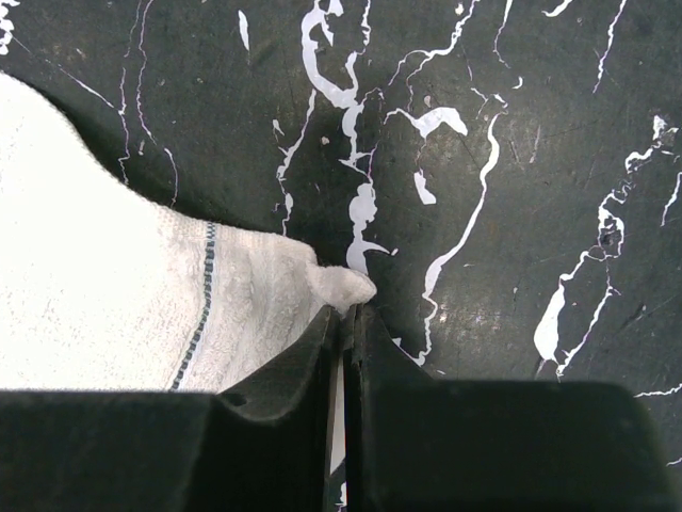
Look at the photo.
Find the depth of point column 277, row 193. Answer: 14.5 centimeters
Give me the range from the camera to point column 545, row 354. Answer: 15.4 centimeters
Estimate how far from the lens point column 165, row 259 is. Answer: 14.9 centimeters
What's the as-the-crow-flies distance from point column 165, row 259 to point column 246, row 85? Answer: 5.9 centimeters
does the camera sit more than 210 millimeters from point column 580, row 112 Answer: no
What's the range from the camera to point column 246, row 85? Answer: 13.7 centimeters
